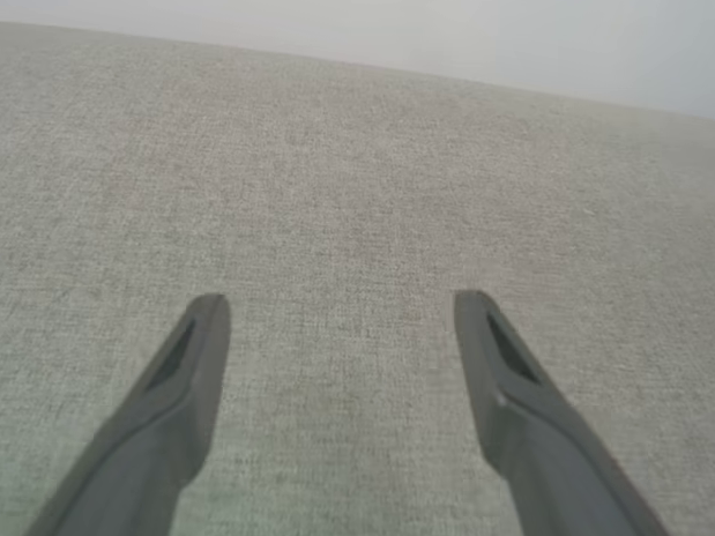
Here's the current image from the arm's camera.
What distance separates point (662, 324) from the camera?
20.8 centimetres

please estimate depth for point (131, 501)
6.6 centimetres

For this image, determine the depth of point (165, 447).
7.5 centimetres

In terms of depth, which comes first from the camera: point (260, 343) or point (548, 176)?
point (260, 343)

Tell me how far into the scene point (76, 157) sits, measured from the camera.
23.5 centimetres

